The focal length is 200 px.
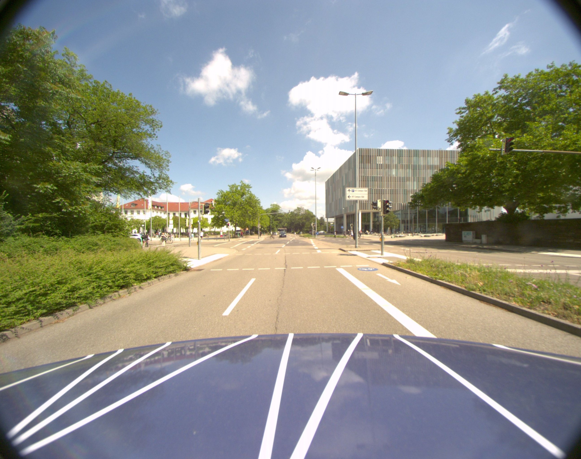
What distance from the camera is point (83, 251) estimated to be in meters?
10.6

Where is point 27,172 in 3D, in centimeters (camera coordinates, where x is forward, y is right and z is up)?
(1011, -1309, 292)

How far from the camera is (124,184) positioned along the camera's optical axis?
1827 centimetres

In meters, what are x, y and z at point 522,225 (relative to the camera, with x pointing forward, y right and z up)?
(18.48, 20.91, 0.58)

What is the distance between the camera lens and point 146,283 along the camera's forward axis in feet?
21.0

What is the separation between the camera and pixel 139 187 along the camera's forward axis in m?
20.7

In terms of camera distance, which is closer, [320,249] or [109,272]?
[109,272]

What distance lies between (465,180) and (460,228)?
9182mm

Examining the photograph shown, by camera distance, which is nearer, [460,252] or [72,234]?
[72,234]

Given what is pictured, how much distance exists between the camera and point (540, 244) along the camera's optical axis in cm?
1731

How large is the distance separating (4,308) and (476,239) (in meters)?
31.1

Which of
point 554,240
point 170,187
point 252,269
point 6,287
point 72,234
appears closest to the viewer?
point 6,287

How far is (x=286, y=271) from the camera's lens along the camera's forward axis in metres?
8.75

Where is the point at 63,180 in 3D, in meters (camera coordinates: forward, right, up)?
(10.61, -11.86, 2.67)

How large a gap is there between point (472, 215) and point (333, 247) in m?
58.5

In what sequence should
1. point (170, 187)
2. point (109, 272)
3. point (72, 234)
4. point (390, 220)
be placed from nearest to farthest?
1. point (109, 272)
2. point (72, 234)
3. point (170, 187)
4. point (390, 220)

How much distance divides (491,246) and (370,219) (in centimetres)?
5637

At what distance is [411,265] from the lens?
780cm

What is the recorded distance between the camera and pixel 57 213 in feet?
35.1

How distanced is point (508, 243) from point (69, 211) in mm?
33397

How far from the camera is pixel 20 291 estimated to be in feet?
11.3

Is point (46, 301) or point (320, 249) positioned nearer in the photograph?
point (46, 301)

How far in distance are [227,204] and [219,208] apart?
3.68 meters
